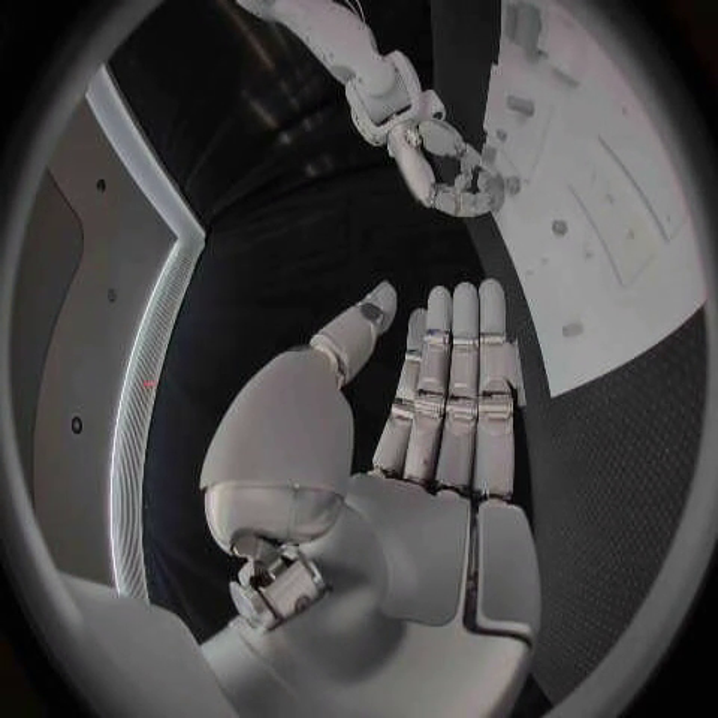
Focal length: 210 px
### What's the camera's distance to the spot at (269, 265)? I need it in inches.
40.2 inches

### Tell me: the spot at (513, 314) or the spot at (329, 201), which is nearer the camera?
The spot at (513, 314)

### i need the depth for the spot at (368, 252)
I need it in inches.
36.8 inches

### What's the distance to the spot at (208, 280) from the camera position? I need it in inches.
43.4 inches

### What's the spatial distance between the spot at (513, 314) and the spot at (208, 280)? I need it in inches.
62.1 inches

